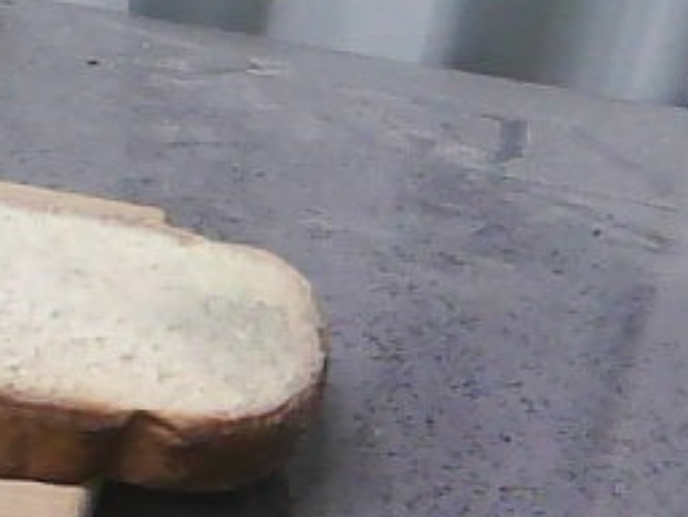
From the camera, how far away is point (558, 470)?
0.340m

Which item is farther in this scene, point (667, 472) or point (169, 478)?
point (667, 472)

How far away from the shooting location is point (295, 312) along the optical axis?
0.320m

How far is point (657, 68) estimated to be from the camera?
770 mm

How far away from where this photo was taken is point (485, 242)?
49.5 cm

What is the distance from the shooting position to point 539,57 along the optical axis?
0.778 meters

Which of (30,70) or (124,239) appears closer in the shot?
(124,239)

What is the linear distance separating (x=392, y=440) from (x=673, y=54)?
0.489 m

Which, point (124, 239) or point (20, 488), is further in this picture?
point (124, 239)

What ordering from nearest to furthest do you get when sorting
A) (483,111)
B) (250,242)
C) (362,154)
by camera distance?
(250,242) → (362,154) → (483,111)

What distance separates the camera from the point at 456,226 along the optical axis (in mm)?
505

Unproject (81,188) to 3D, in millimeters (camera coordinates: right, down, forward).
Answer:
(-93, -25, 466)

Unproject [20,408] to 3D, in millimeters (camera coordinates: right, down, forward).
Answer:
(-63, 29, 254)

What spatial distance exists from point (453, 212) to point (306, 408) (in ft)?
0.804

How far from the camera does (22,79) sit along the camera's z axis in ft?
1.899

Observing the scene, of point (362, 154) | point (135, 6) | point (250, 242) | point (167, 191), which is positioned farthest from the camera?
point (135, 6)

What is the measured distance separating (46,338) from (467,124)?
0.395m

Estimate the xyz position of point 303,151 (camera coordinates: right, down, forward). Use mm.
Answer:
(-17, -45, 560)

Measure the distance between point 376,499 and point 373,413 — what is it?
4.3 cm

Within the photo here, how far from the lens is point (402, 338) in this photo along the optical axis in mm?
398

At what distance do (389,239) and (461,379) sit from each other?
108 mm

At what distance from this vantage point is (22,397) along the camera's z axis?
0.256 metres

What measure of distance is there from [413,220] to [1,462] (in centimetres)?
26.9
